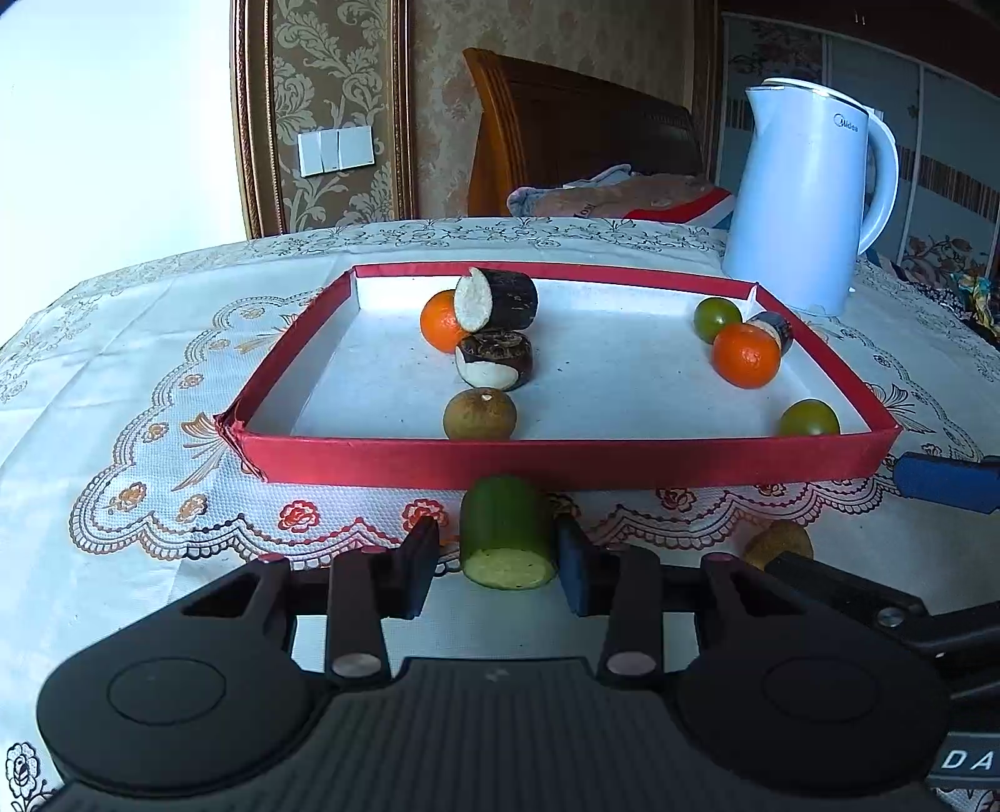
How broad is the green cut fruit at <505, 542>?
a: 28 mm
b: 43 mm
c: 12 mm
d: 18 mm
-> a
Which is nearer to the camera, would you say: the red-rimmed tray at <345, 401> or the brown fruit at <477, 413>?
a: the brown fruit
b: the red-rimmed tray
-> a
